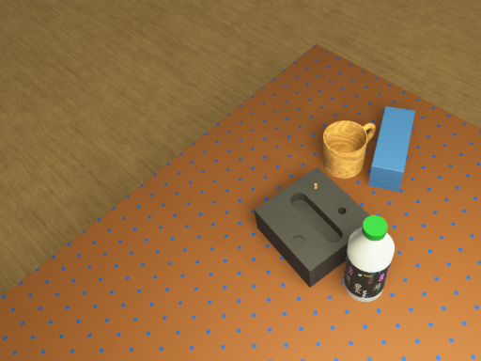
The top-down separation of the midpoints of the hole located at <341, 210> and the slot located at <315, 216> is 42mm.
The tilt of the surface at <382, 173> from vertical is 1 degree.
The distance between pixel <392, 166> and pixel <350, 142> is 113mm.
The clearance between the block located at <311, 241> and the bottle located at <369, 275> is 14mm.
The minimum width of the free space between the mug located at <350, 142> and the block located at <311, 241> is 35mm.
